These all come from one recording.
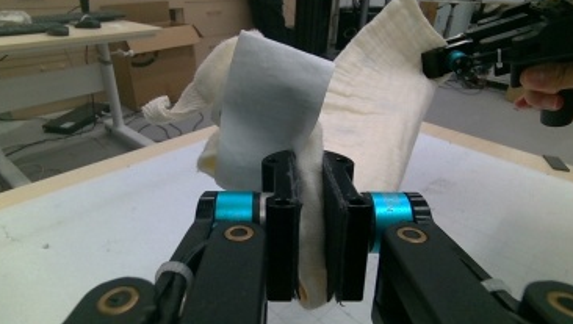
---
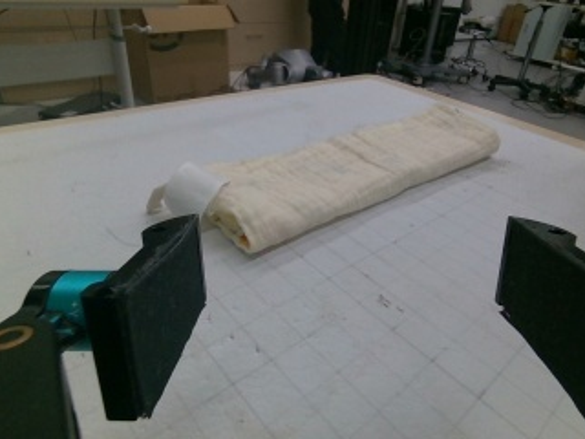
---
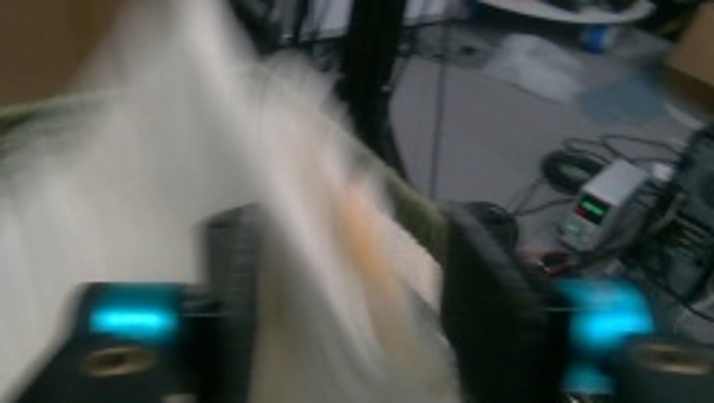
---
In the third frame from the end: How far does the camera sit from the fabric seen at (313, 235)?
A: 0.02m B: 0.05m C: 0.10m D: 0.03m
C
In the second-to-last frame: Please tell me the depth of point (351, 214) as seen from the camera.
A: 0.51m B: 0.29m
B
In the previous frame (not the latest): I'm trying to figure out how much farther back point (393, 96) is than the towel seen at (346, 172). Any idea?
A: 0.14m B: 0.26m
B
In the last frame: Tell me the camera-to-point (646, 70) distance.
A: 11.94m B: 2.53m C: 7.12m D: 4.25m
B
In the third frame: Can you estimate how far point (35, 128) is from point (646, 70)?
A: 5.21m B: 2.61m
B
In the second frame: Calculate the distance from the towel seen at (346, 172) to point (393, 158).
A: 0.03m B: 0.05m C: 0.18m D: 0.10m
B
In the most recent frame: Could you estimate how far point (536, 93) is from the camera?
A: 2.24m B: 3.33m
A
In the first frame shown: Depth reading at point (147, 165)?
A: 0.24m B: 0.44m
B
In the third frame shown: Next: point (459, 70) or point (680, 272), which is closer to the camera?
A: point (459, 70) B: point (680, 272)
B
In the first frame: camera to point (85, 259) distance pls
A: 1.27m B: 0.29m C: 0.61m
B
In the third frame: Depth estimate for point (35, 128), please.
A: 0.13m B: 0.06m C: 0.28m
C
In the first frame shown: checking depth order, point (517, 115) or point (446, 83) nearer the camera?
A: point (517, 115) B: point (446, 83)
A
